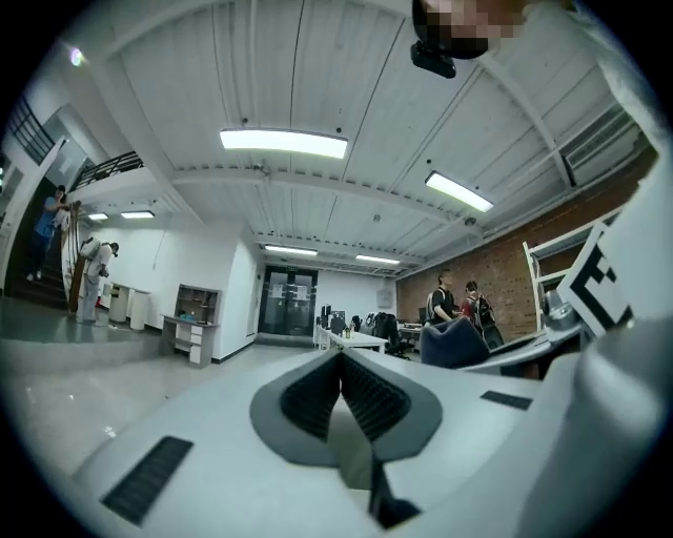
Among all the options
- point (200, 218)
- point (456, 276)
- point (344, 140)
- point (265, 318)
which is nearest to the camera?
point (344, 140)

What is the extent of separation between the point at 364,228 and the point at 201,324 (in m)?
3.540

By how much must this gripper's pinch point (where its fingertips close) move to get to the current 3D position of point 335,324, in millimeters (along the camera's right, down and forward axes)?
(-5, 818, 2298)

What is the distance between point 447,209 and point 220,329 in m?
4.598

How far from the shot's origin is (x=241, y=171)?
72.00 inches

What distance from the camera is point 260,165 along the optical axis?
4.870ft

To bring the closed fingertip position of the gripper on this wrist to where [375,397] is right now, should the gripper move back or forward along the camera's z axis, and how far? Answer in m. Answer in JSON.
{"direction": "back", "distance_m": 0.035}

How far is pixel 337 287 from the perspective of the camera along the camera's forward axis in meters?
5.045

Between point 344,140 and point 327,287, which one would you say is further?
point 327,287

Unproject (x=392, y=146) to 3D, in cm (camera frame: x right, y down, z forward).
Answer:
(66.4, -143.1, 151.6)

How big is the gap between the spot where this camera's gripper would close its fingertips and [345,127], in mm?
1994

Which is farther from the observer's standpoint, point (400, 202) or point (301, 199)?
point (301, 199)

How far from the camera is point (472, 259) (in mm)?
2948

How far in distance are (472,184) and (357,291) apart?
163.53 inches

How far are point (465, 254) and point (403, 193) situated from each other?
7.800ft

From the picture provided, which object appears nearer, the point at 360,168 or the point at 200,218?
the point at 360,168

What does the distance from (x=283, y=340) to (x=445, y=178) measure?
5443 mm

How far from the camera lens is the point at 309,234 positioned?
3.744 metres

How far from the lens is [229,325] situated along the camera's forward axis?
2697mm

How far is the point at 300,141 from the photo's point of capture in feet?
3.833

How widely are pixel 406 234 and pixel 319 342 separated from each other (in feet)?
12.572

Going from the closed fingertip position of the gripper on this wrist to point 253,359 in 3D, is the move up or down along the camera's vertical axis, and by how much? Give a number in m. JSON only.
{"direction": "down", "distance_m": 1.878}

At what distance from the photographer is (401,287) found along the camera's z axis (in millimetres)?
5586

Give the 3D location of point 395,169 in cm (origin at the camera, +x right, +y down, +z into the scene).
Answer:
(79.8, -132.2, 182.7)

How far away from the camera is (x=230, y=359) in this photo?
8.292ft

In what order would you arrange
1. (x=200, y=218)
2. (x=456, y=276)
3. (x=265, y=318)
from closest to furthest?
(x=200, y=218)
(x=456, y=276)
(x=265, y=318)

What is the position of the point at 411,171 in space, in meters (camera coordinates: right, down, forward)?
(1.024, -1.315, 1.820)
